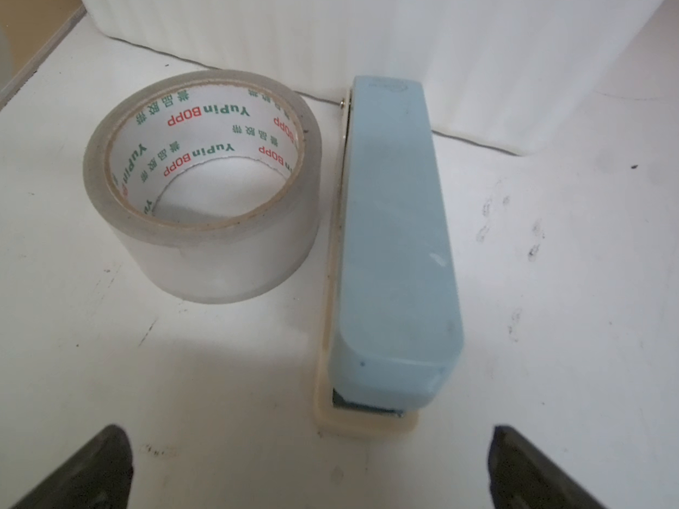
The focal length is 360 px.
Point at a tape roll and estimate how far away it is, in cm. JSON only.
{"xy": [204, 116], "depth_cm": 18.1}
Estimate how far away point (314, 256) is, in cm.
17.4
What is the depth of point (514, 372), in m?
0.149
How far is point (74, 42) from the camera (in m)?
0.261
